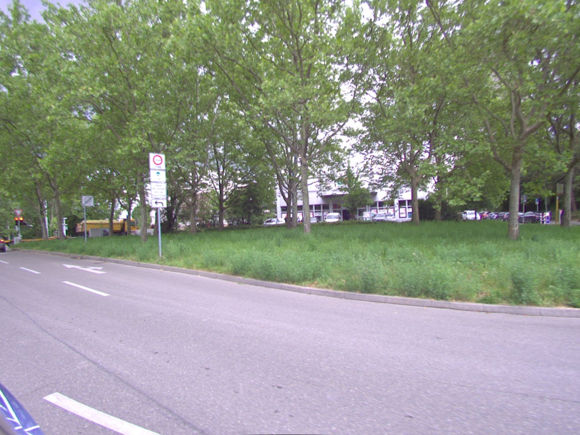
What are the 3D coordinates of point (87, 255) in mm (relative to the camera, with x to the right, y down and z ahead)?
(-9907, 1801, 17714)

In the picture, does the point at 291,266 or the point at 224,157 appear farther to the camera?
the point at 224,157

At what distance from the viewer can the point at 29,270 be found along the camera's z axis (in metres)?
12.8

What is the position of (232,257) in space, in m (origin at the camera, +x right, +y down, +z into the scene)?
(-1.76, 1.19, 10.99)

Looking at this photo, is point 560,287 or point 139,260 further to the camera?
point 139,260

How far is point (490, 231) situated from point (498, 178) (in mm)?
21280

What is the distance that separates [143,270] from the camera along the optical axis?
39.5 feet

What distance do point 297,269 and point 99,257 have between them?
1161cm

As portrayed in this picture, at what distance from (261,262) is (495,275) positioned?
5100mm

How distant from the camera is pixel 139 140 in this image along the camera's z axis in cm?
1479

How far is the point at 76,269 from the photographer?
498 inches

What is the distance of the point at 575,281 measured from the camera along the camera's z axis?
5.97 m

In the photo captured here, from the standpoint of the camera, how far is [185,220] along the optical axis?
50.5m

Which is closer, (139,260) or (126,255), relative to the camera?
(139,260)

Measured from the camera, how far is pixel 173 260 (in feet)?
40.9

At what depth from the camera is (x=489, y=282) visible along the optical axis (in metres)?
6.64

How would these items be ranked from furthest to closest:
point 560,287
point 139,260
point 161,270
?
1. point 139,260
2. point 161,270
3. point 560,287

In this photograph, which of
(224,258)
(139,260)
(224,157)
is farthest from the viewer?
(224,157)

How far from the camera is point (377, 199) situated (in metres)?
58.5

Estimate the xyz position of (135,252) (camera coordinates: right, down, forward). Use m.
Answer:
(-7.04, 1.53, 16.43)

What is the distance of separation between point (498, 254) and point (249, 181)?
38179 millimetres

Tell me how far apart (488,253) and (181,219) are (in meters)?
46.1

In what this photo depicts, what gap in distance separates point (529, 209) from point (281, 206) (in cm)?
4271
